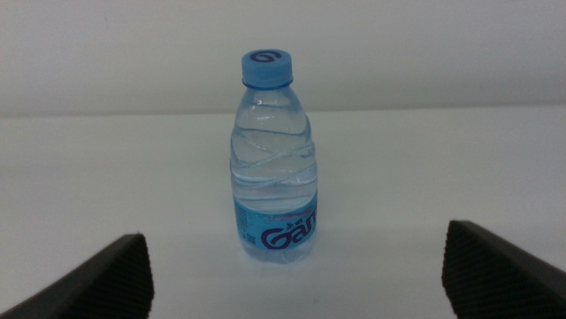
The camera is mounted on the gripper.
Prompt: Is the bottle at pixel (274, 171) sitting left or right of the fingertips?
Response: left

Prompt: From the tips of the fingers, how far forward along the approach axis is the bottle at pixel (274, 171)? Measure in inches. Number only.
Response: 5.6

